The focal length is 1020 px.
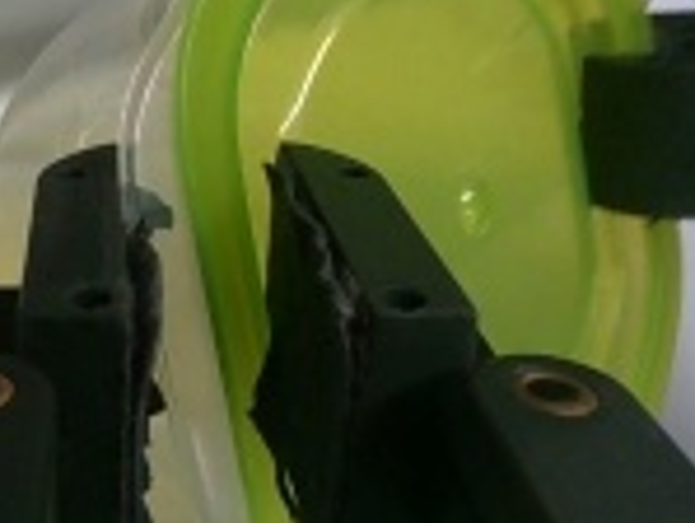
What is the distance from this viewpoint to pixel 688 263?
0.325 m

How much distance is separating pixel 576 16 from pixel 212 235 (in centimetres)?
8.7

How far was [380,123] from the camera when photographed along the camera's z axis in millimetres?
153

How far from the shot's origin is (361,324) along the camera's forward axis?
81mm

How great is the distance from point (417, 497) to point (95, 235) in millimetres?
34

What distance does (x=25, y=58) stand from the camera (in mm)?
212

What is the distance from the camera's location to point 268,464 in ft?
0.335

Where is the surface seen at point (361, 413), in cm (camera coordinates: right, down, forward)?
(0.1, 1.2, 8.0)

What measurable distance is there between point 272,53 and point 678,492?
0.087 metres

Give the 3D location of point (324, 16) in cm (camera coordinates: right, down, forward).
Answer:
(-0.4, -3.4, 14.3)

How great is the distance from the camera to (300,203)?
0.320 ft

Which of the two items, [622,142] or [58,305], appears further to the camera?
[622,142]

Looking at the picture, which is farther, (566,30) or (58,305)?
(566,30)

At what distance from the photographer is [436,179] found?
16.0 cm

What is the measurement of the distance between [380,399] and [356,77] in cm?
7.7

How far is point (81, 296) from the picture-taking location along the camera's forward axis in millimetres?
78

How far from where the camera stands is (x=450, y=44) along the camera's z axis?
0.510 ft

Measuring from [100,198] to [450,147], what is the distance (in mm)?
77

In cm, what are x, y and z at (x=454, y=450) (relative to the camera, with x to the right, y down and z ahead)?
(0.7, 1.3, 7.6)

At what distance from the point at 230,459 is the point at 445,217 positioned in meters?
0.067
